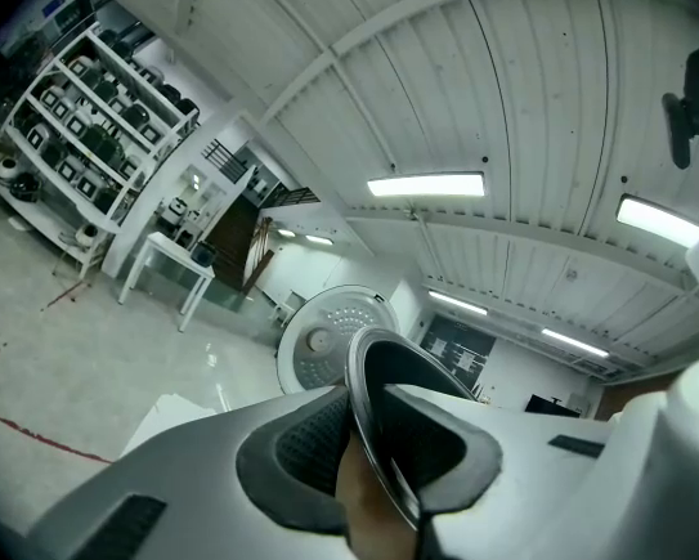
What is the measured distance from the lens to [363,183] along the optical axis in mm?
2685

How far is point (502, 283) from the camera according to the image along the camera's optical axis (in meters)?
2.628

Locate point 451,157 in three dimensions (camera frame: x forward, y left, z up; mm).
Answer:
(1537, -937, 1178)

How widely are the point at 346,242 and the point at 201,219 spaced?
350.2 cm

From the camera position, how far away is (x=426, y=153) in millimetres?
1670

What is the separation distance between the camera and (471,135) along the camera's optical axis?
1230 mm

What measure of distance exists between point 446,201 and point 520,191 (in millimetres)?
848

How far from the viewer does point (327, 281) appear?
468.8 cm

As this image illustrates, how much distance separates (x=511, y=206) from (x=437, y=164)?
0.875m

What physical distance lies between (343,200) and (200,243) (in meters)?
2.383

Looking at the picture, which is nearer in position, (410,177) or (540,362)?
(410,177)

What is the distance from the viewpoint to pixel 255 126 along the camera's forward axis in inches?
88.50

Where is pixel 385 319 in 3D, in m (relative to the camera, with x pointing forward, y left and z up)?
(0.403, -0.077, -0.085)

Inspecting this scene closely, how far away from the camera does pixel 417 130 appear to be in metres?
1.497

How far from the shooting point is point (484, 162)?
1.357 metres

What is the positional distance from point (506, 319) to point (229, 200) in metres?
6.697

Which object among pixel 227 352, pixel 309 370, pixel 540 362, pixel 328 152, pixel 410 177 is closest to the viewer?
pixel 309 370

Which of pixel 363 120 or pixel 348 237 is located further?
pixel 348 237

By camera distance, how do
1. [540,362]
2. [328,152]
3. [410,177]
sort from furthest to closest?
[540,362] > [328,152] > [410,177]

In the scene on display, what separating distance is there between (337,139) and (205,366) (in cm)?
293.7

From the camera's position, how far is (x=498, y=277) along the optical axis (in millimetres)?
2571

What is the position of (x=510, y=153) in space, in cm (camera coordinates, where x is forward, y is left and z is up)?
(113.0, -128.0, 106.1)
